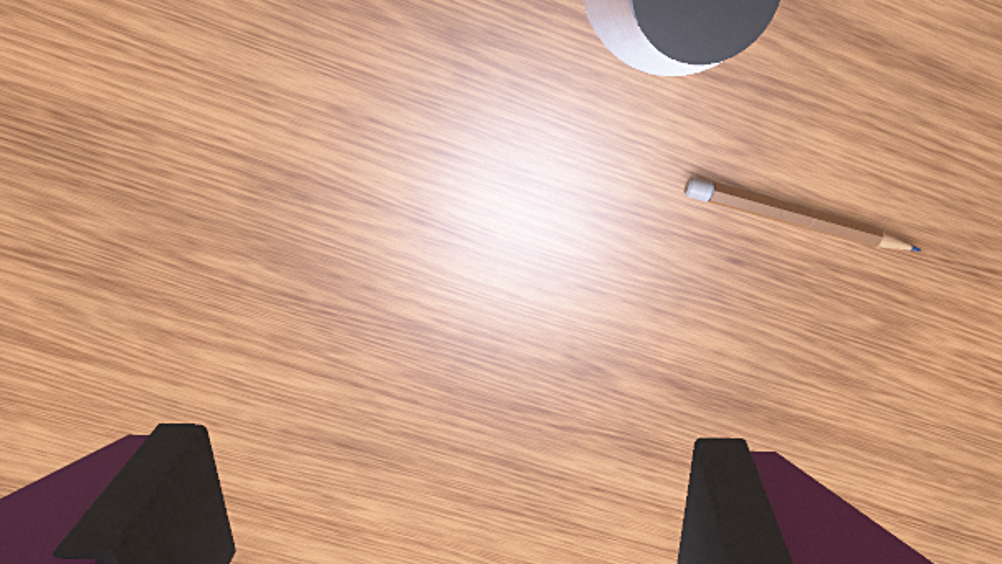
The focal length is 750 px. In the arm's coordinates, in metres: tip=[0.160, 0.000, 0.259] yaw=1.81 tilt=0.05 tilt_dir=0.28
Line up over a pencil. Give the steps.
Pencil: pixel (792, 214)
Where the gripper would land: (522, 83)
Offset right in the picture: about 0.105 m
Offset up in the picture: about -0.045 m
Picture right, in the arm's axes = (cos(yaw), sin(yaw)) = (cos(1.81), sin(1.81)) = (-0.237, 0.972)
Picture up, in the arm's axes = (-sin(yaw), cos(yaw)) = (-0.972, -0.237)
Move = offset right * picture right + offset up * picture up = 0.105 * (-0.237, 0.972) + (-0.045) * (-0.972, -0.237) = (0.019, 0.113) m
Goal = tip + move = (0.160, 0.000) + (0.019, 0.113) = (0.179, 0.113) m
Length of the move = sqrt(0.019^2 + 0.113^2) = 0.115 m
Lined up already (within 0.02 m)? 0.115 >= 0.02, so no
